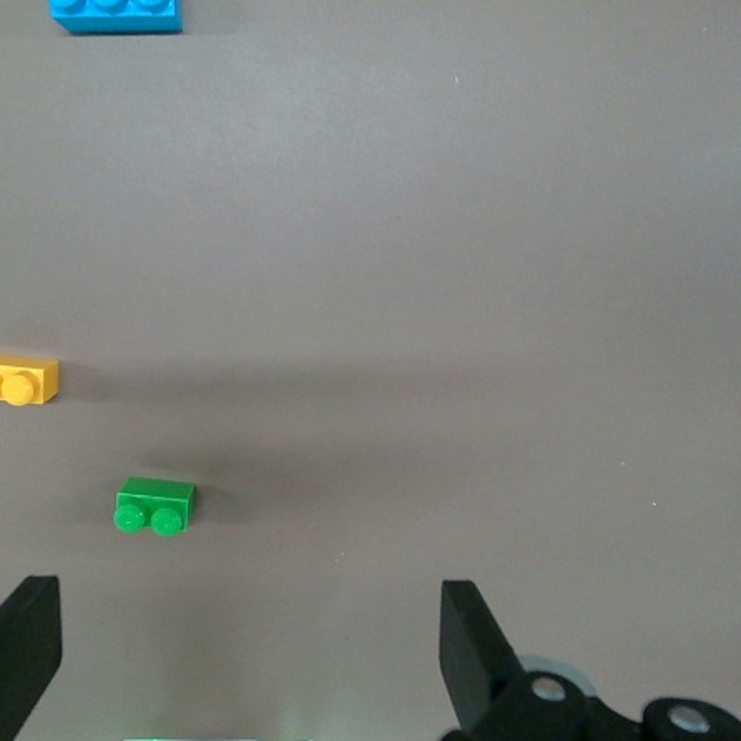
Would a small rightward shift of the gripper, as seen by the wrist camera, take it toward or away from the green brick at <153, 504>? away from
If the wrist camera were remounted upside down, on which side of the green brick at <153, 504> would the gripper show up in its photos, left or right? left
